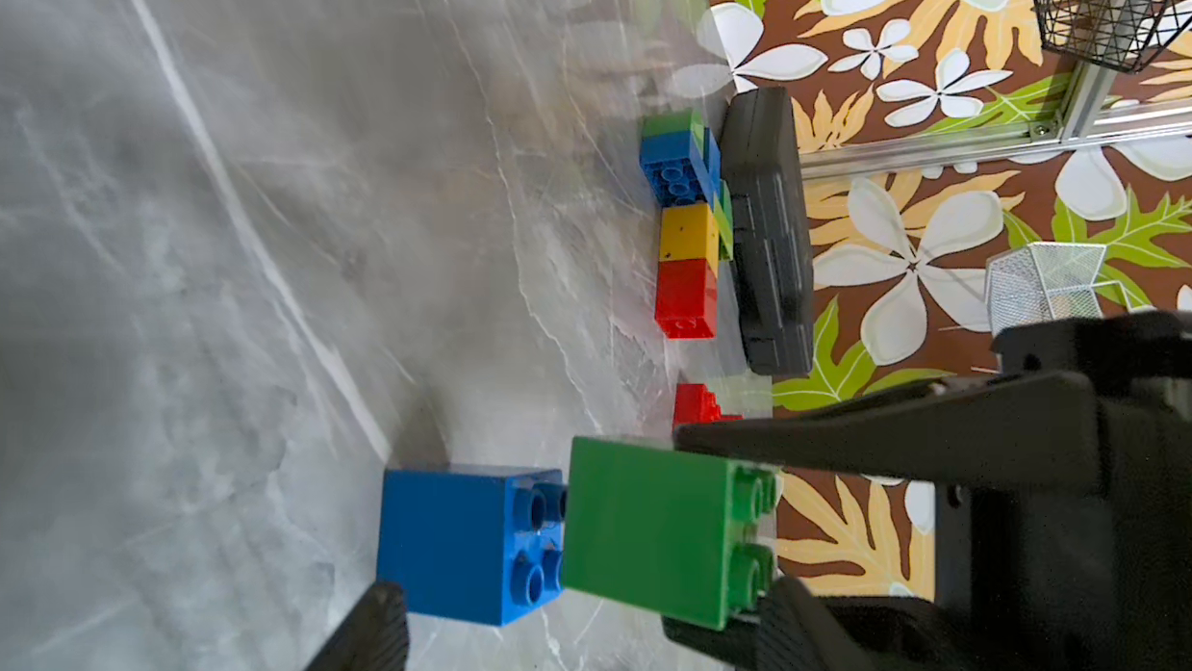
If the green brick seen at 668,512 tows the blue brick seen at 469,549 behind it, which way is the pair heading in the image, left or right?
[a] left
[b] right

b

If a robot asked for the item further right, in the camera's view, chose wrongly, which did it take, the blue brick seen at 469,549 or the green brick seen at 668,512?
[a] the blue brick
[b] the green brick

a

